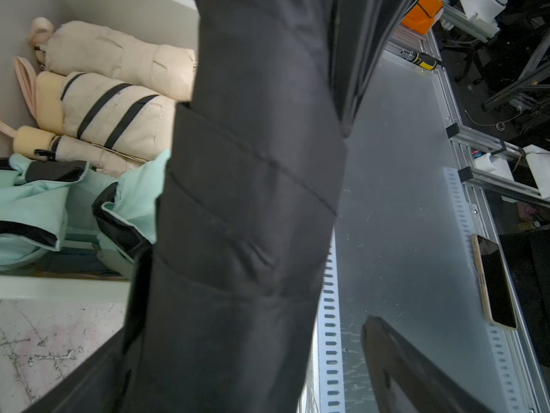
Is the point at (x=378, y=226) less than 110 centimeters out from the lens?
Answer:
Yes
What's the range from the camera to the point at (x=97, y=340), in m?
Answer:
About 0.24 meters.
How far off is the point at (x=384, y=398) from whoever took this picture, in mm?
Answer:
Estimated at 91 millimeters.
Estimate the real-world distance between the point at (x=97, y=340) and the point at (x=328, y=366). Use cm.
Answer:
I get 29 centimeters.
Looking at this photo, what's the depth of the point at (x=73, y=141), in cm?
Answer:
About 20 centimeters from the camera.
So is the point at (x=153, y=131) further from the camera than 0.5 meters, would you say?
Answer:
No
